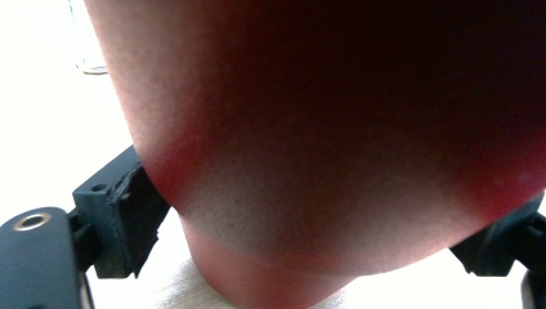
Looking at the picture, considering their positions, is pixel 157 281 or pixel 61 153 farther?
pixel 61 153

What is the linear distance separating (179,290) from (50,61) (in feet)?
0.533

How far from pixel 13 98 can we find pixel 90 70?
0.131ft

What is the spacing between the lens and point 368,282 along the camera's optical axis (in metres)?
0.112

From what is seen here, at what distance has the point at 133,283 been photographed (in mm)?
99

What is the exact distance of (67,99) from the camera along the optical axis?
151 mm

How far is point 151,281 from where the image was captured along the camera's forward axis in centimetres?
10.1

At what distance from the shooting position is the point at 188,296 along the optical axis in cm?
9.9

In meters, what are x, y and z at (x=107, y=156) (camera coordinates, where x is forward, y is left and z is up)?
(0.132, 0.078, -0.001)

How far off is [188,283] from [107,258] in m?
0.040

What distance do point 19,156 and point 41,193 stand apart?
0.025 metres

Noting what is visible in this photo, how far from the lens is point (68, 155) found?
0.129 metres

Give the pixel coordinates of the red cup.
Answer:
(335, 129)

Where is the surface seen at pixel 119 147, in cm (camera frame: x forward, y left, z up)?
(13.7, 7.5, 0.3)

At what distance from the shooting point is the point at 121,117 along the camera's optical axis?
0.487ft

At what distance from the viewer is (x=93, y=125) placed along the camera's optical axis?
143 mm

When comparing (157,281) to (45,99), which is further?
(45,99)
